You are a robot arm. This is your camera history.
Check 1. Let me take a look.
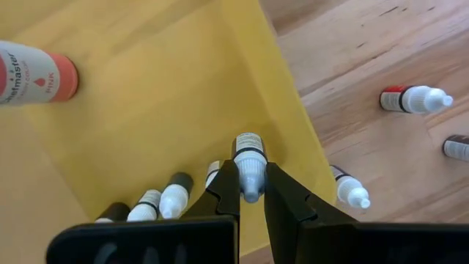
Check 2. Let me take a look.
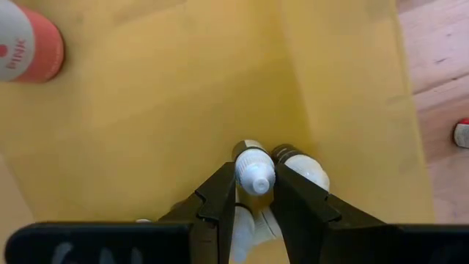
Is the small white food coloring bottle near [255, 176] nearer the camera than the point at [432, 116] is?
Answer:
Yes
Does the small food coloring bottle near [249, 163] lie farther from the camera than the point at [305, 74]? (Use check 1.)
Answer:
No
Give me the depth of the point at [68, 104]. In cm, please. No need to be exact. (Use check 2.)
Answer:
12 centimeters
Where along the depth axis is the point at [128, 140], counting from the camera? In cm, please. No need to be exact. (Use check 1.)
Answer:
18 centimeters
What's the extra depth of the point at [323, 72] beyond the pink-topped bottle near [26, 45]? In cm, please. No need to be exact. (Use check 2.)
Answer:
3 centimeters
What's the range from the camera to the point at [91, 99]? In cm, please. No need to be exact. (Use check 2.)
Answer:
13 centimeters
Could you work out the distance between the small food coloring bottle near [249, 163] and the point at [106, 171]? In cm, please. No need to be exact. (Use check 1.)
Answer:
13 centimeters
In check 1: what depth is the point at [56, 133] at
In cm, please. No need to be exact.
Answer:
18 centimeters
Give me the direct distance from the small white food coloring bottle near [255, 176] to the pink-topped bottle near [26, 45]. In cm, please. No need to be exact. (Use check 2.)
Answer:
11 centimeters
